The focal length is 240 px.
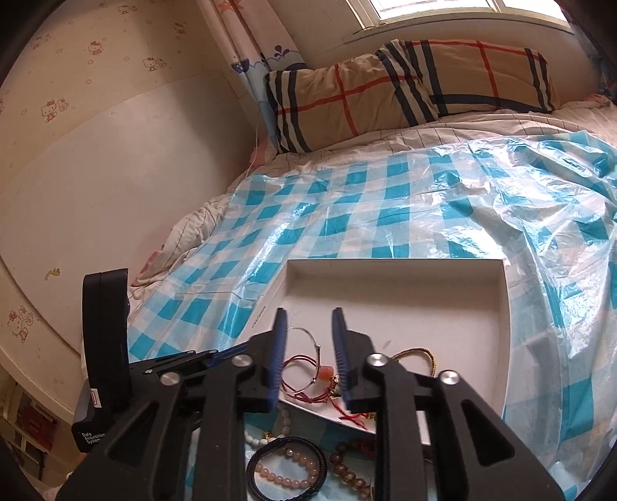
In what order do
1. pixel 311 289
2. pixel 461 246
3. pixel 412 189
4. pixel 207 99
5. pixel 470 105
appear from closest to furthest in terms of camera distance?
pixel 461 246, pixel 311 289, pixel 412 189, pixel 470 105, pixel 207 99

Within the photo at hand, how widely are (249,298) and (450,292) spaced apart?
301mm

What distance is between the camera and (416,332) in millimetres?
220

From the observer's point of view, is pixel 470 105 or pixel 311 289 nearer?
pixel 311 289

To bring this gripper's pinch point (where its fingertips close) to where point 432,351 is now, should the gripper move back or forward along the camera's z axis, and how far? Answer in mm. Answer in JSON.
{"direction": "forward", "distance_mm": 67}

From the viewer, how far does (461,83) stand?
507 millimetres

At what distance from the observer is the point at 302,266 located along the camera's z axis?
34.1 centimetres

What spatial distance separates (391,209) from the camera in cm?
40.5

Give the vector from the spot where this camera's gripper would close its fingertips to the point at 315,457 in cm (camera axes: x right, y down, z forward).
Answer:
(0.4, 14.6, 3.2)

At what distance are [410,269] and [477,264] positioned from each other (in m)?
0.079

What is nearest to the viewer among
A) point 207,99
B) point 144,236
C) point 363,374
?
point 363,374

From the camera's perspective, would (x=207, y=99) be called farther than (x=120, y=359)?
Yes

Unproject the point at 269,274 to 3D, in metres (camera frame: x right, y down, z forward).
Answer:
(-0.072, 0.028, 0.420)

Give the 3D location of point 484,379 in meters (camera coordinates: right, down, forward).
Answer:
(0.156, 0.108, 0.149)

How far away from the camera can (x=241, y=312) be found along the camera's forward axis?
367mm

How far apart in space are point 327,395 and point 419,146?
64.2 centimetres

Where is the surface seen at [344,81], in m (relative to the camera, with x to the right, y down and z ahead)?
(0.126, -0.646, 0.680)

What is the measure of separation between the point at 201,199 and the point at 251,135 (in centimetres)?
49.9

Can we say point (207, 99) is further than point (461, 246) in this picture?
Yes

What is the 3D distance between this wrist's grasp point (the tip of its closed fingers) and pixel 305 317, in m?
0.178

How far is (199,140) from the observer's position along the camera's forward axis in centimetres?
89.6

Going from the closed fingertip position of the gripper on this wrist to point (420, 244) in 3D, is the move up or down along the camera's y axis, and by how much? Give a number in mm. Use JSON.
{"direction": "up", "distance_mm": 56}

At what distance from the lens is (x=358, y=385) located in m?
0.070

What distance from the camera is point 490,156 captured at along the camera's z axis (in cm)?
38.3

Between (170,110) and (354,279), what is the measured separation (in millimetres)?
1050

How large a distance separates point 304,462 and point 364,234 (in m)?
0.332

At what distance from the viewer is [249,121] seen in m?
1.124
